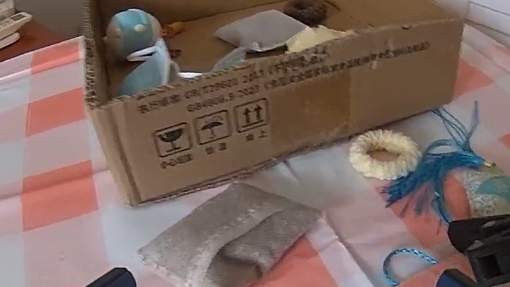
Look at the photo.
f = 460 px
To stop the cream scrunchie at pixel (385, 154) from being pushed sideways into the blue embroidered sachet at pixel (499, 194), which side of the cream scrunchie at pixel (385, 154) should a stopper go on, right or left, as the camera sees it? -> right
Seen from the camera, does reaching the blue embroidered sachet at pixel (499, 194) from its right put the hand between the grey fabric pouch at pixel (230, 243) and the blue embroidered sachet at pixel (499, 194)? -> no
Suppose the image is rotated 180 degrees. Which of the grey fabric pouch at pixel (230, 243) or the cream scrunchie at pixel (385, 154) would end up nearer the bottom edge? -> the cream scrunchie
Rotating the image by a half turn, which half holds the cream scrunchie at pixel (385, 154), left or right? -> left
